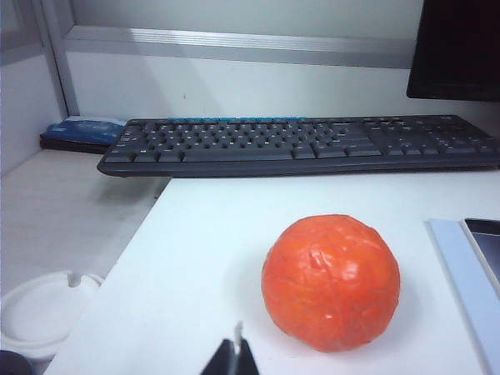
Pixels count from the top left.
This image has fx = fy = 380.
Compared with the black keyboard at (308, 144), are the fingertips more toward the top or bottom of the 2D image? bottom
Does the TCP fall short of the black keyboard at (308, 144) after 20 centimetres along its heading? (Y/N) Y
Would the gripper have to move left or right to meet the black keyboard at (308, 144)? right
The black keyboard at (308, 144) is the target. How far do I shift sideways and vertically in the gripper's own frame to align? right 4.4 centimetres; down 6.5 centimetres
